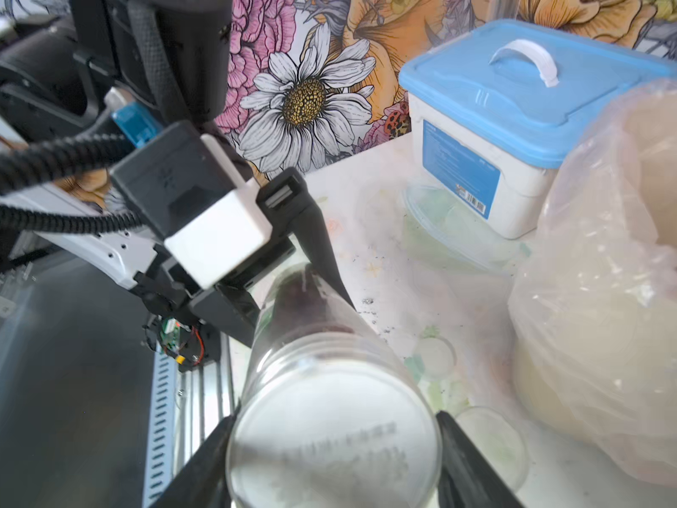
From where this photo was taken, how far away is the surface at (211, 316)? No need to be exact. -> About 0.17 meters.
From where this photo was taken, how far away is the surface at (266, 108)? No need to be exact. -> About 0.59 meters.
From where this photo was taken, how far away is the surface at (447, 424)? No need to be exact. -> About 0.08 meters.
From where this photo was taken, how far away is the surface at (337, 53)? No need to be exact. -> About 0.57 meters.
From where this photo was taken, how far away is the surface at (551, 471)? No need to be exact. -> About 0.31 meters.
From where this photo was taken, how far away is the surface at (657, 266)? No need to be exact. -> About 0.15 meters.
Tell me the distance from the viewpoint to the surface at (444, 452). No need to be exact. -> About 0.08 meters.
